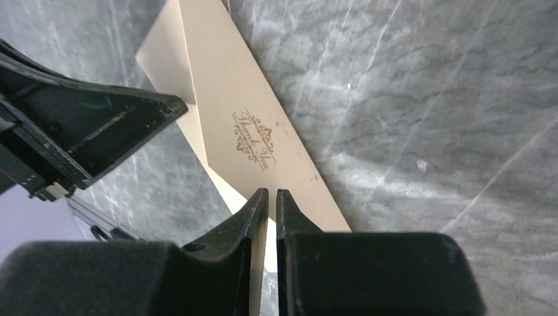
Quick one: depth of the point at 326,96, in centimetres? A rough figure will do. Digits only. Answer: 16
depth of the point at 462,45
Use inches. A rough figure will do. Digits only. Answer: 4
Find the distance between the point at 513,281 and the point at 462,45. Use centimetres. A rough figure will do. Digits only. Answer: 12
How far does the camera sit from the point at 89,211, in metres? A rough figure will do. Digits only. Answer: 0.54
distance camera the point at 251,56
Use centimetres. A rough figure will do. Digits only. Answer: 17
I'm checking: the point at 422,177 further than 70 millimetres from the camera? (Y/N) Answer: Y.
